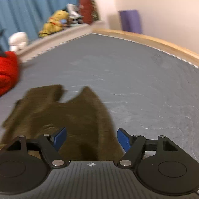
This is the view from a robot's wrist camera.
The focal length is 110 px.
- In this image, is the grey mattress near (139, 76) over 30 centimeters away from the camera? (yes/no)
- Yes.
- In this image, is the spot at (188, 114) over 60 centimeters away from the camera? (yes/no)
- No.
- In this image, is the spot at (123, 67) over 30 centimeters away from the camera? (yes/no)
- Yes.
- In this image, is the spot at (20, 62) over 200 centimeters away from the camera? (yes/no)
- No.
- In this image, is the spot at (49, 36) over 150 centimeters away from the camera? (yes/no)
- No.
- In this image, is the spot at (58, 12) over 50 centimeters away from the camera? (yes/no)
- Yes.
